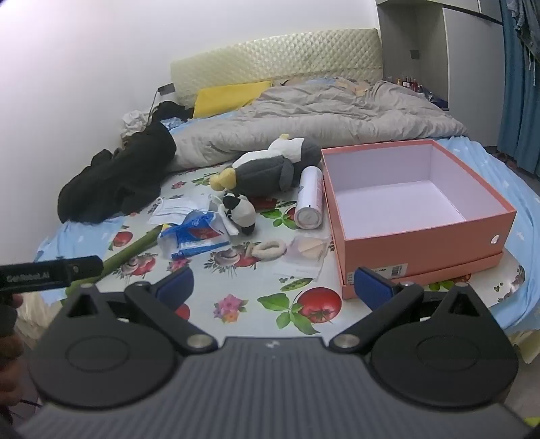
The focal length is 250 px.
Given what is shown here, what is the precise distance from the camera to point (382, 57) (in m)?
1.720

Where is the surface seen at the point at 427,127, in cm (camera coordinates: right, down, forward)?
(59.3, -32.0, 80.0)

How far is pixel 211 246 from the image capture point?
0.534 meters

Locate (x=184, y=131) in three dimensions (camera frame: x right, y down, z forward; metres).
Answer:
(-0.488, -0.431, 1.273)

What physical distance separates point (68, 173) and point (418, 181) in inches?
74.51

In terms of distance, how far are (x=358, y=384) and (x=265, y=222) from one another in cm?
54.6

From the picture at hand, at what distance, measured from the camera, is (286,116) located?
1081 mm

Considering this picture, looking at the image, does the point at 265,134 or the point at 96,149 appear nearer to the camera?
the point at 265,134

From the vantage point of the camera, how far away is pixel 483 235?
0.936 ft

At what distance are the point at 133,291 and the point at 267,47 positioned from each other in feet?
7.165

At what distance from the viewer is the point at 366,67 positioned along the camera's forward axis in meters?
1.765

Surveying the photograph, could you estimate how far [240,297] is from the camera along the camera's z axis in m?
0.408

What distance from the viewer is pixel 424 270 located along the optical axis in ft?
1.071

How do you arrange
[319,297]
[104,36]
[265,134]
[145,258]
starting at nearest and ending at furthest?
[319,297], [145,258], [265,134], [104,36]

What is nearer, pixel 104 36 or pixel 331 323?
pixel 331 323

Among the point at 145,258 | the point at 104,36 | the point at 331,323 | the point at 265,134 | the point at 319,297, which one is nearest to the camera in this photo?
the point at 331,323

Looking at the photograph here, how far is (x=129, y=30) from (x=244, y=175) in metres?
2.362

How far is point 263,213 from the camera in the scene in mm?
618

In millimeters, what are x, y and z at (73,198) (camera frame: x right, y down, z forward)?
(-780, -46, 749)

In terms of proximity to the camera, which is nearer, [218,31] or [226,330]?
[226,330]

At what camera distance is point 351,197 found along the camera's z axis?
0.604 metres

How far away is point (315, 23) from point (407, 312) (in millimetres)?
2285

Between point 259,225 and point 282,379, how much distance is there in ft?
1.747
